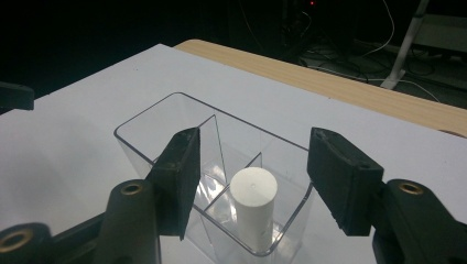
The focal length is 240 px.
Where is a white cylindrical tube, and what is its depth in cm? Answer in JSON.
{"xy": [253, 184], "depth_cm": 13.3}
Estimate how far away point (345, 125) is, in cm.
28.9
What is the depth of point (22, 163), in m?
0.296
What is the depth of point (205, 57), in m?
0.502
